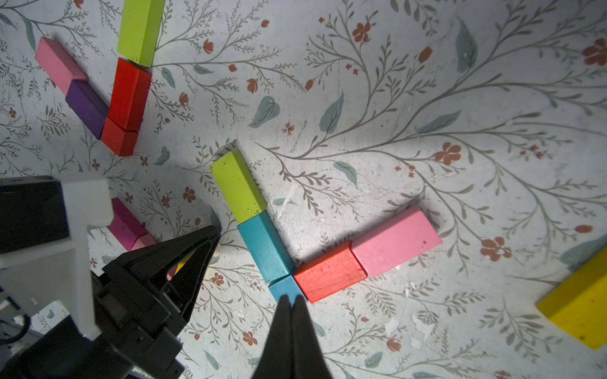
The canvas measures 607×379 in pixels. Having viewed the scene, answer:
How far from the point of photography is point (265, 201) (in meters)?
0.208

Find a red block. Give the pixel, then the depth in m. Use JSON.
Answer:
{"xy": [330, 271], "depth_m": 0.186}

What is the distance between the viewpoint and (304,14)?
0.170 metres

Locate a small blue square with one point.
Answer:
[285,289]

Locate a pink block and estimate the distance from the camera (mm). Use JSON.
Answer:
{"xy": [395, 241], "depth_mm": 166}

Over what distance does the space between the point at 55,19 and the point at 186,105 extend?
20.2 centimetres

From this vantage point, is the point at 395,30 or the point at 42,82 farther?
the point at 42,82

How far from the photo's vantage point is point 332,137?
0.180 meters

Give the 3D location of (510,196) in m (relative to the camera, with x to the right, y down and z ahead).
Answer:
(0.154, 0.008, 0.151)

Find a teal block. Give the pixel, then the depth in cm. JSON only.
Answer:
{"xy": [265, 249], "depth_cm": 20.1}

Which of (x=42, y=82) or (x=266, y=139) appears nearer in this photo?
(x=266, y=139)

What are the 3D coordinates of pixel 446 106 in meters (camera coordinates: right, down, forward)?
(0.110, -0.053, 0.153)

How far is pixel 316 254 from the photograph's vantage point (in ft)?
0.667

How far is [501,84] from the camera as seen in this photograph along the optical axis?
0.142 meters

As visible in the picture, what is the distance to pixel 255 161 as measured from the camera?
0.205 metres

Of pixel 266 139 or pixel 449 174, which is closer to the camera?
pixel 449 174

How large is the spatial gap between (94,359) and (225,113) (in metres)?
0.185

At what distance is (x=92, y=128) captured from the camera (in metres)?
0.240

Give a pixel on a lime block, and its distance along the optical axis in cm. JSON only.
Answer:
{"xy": [238, 187], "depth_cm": 19.8}

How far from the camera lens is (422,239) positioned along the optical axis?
0.523 feet

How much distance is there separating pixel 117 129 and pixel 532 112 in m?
0.359

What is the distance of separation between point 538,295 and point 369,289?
118 mm
